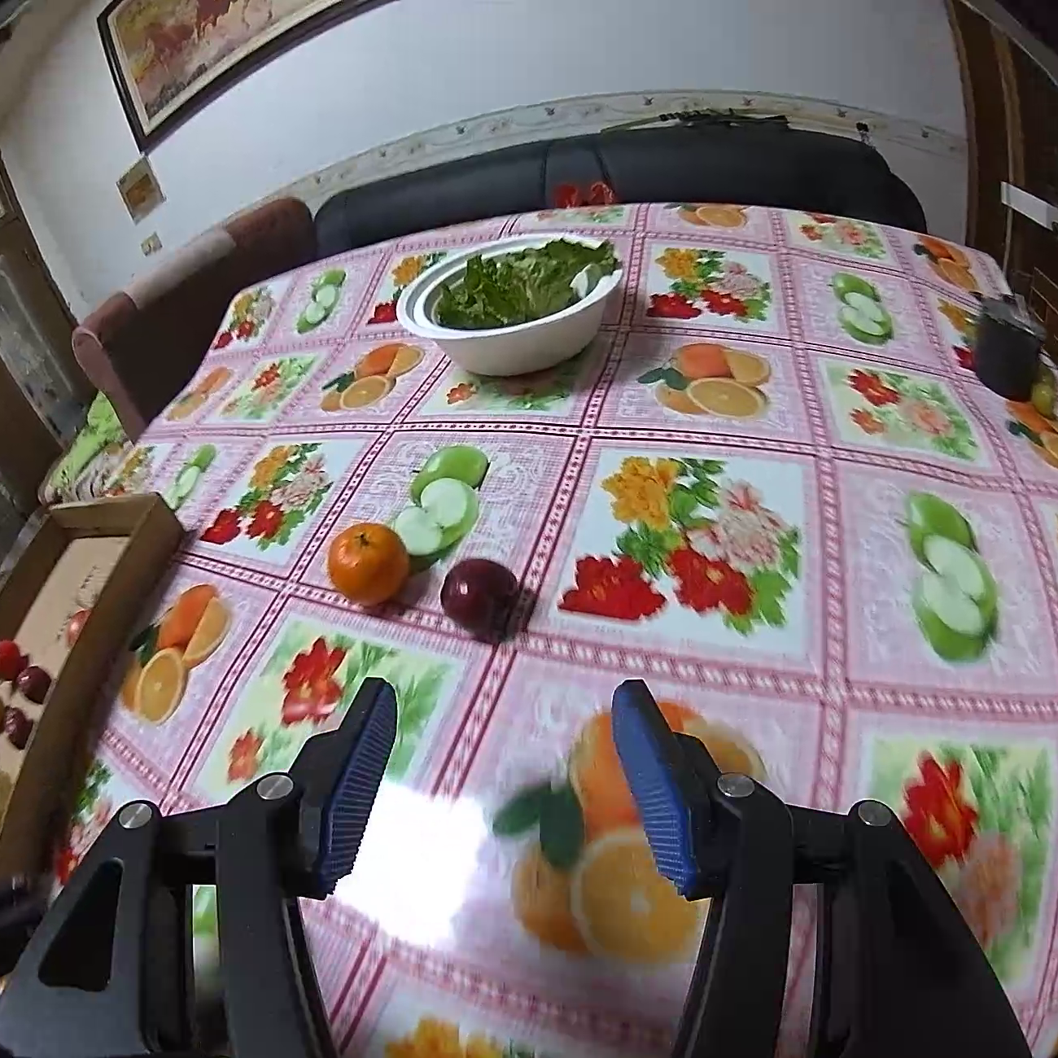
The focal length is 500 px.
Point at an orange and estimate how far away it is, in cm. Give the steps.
Position in the image: (368, 562)
Edge pixels: (350, 525), (386, 605)
Span in the image = sqrt((386 - 350)**2 + (605 - 525)**2) = 88 px
Actual span ~ 3.7 cm
Depth = focal length * actual span / span in the image = 500 * 3.7 / 88 = 21.0 cm
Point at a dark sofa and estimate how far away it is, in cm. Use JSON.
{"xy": [651, 176], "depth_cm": 94.2}
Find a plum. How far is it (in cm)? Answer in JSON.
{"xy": [478, 592], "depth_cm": 18.3}
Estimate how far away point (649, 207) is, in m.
0.36
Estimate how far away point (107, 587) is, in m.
0.23
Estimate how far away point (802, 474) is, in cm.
20.1
